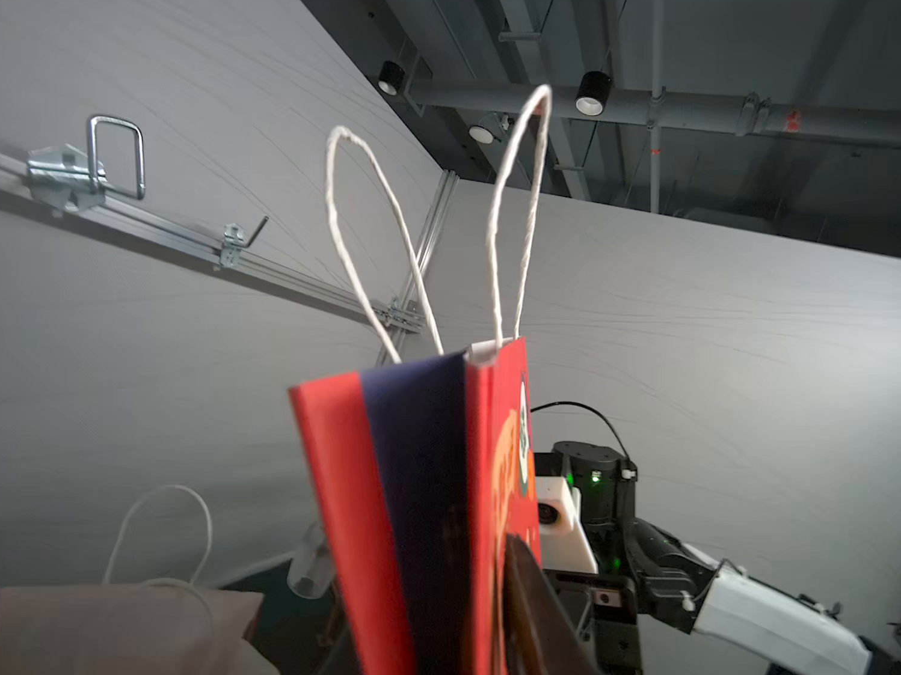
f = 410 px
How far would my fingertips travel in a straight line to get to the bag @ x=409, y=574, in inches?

1.2 inches

